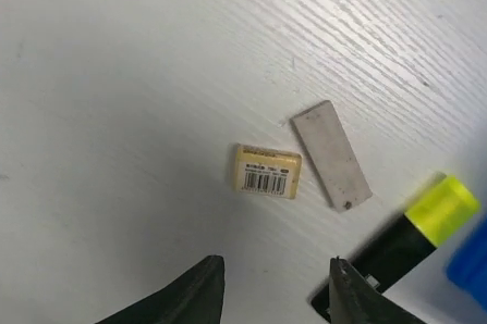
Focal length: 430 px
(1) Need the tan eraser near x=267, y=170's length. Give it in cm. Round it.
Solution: Approximately 3 centimeters.
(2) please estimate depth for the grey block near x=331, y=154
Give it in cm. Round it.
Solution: Roughly 22 centimeters.
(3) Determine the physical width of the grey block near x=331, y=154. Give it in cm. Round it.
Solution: I'd say 2 centimeters.
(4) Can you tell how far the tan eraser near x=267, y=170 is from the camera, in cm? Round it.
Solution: About 21 centimeters.
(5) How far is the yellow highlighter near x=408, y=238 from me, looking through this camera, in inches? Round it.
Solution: Its depth is about 9 inches.
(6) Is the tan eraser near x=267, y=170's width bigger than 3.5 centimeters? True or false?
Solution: false
